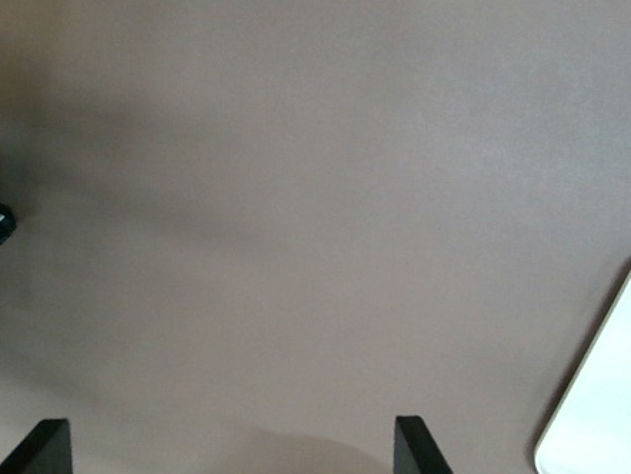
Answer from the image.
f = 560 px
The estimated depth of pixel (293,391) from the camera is 22.0 inches.
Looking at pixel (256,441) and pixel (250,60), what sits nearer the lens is pixel (250,60).
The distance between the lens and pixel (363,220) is 20.4 inches.
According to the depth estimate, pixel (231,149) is 20.0 inches from the camera.
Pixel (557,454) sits 22.1 inches from the camera.
